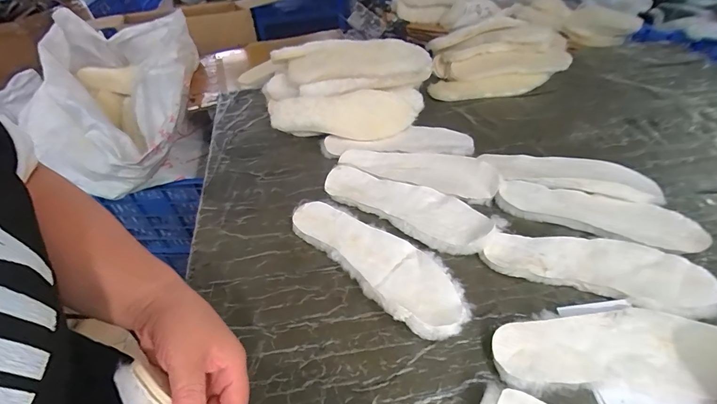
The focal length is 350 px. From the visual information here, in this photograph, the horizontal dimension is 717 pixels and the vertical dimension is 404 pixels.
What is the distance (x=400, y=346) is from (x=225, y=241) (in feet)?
0.950

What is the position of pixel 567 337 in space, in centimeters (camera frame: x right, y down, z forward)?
(23.0, 14.9, 38.1)

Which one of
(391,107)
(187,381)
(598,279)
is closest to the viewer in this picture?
(187,381)

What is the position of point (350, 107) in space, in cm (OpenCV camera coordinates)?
(-1.5, -17.8, 65.2)

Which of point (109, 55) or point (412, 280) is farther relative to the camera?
point (109, 55)

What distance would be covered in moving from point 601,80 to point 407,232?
682 mm

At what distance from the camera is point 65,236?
0.292m

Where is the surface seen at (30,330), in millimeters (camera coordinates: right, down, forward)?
(-187, 73, 197)

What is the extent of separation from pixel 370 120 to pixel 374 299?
0.359 metres

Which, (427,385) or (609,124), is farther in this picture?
(609,124)

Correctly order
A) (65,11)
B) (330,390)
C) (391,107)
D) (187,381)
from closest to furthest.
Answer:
1. (187,381)
2. (330,390)
3. (391,107)
4. (65,11)

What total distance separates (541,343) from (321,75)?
0.586 m

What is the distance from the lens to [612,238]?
0.477 meters

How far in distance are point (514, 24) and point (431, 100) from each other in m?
0.281

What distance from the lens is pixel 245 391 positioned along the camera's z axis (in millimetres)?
290

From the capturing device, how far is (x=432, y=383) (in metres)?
0.372

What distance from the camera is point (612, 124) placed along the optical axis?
0.702 meters

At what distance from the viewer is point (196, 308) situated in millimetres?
298

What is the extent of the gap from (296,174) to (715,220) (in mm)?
654

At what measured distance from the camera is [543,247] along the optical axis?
0.473 metres

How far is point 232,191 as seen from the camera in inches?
23.35

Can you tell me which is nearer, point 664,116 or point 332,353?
point 332,353

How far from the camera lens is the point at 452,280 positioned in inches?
17.29
